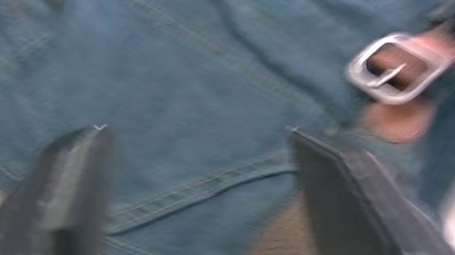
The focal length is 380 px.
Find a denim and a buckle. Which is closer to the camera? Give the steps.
Denim: pixel (193, 19), depth ≈ 25.4 cm
Buckle: pixel (378, 86), depth ≈ 22.9 cm
Compare the depths: 22.9 < 25.4
Closer: buckle
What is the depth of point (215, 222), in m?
0.184
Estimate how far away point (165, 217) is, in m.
0.186
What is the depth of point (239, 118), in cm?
22.4
